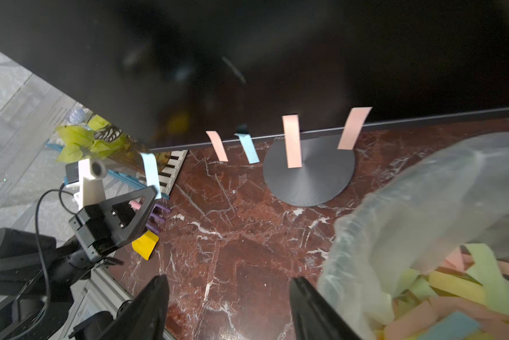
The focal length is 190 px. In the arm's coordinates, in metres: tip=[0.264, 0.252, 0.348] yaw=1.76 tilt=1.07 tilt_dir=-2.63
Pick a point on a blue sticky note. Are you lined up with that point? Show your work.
Blue sticky note: pixel (246, 140)
Where the gripper would land if lowered straight down: (321, 291)
Offset right in the picture ≈ -0.052 m
Offset up in the picture ≈ 0.207 m
Picture right, in the arm's axes = (cos(yaw), sin(yaw)) = (cos(1.76), sin(1.76)) = (-0.188, 0.982)
Picture up, in the arm's axes = (-sin(yaw), cos(yaw)) = (-0.982, -0.188)
Move = offset right × picture right + offset up × picture up = -0.052 × (-0.188, 0.982) + 0.207 × (-0.982, -0.188) = (-0.193, -0.090) m
Target = tip + move = (0.264, 0.252) + (-0.193, -0.090) = (0.071, 0.162) m
Distance to move = √((-0.193)² + (-0.090)²) = 0.213 m
Lined up (within 0.02 m)? 0.213 ≥ 0.02, so no
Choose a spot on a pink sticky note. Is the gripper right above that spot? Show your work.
Pink sticky note: pixel (359, 112)
Where the gripper would land if lowered straight down: (321, 291)
Offset right in the picture ≈ 0.106 m
Offset up in the picture ≈ 0.173 m
Picture right, in the arm's axes = (cos(yaw), sin(yaw)) = (cos(1.76), sin(1.76)) = (-0.188, 0.982)
Picture up, in the arm's axes = (-sin(yaw), cos(yaw)) = (-0.982, -0.188)
Move = offset right × picture right + offset up × picture up = 0.106 × (-0.188, 0.982) + 0.173 × (-0.982, -0.188) = (-0.190, 0.072) m
Target = tip + move = (0.264, 0.252) + (-0.190, 0.072) = (0.074, 0.324) m
Distance to move = √((-0.190)² + 0.072²) = 0.203 m
Lined up (within 0.02 m)? 0.203 ≥ 0.02, so no
